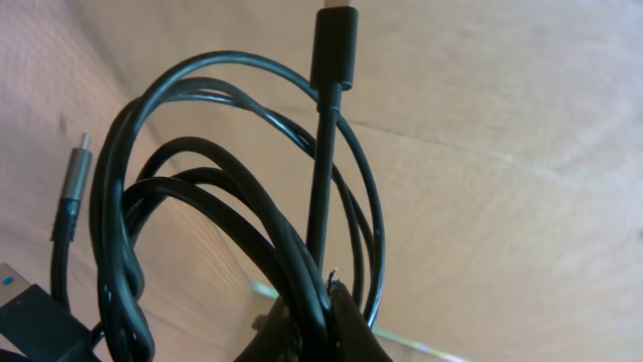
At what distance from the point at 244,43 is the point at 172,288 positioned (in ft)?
1.395

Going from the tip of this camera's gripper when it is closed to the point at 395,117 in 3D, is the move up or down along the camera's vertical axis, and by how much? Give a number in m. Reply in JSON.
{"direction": "up", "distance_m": 0.087}

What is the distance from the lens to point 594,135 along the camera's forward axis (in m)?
0.226

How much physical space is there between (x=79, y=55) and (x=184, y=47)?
96 mm

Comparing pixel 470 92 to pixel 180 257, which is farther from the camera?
pixel 180 257

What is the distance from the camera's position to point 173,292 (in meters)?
0.527

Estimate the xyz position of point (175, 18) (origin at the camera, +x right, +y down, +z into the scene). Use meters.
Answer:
(-0.114, -0.126, 0.251)

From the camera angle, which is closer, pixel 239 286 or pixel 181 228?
pixel 181 228

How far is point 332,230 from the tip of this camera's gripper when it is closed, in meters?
0.381

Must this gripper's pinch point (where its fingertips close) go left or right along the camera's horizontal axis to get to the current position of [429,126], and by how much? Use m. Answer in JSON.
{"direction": "right", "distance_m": 0.088}

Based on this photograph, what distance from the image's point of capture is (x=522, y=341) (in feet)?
1.856

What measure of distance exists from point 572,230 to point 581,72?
7.19 inches

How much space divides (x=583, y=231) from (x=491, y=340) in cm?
40.6

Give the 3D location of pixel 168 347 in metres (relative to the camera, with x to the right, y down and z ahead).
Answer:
(-0.264, 0.284, 0.554)

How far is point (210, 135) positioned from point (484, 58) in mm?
282

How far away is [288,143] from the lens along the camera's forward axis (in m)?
0.339

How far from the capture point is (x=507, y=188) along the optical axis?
29.5 cm

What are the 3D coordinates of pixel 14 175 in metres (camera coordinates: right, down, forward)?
(-0.245, -0.005, 0.258)

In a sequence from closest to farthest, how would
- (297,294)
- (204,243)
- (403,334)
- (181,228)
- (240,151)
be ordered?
(297,294), (240,151), (181,228), (204,243), (403,334)

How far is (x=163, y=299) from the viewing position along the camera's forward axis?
50.3 cm

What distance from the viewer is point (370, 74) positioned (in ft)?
0.797

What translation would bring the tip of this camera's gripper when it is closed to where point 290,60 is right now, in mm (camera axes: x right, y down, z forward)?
(-24, -128, 159)

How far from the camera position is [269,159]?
374 mm

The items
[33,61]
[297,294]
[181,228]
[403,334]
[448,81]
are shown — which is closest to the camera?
[297,294]

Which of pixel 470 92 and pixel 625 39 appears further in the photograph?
pixel 470 92

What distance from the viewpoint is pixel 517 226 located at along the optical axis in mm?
333

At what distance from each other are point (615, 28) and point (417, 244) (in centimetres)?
30.2
